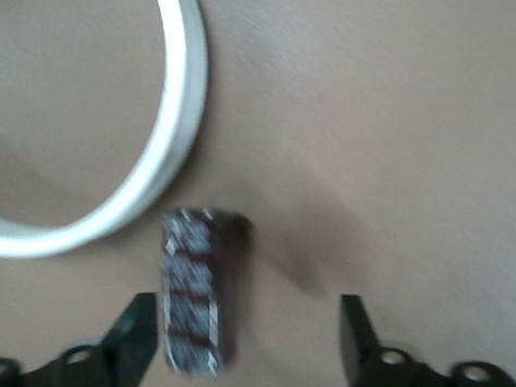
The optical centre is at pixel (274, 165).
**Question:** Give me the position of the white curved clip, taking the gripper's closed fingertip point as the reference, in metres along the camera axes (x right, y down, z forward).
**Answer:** -0.037, -0.064, 0.007

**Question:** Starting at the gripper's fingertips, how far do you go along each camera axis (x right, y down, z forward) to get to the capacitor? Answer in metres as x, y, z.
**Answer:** -0.020, -0.009, 0.000

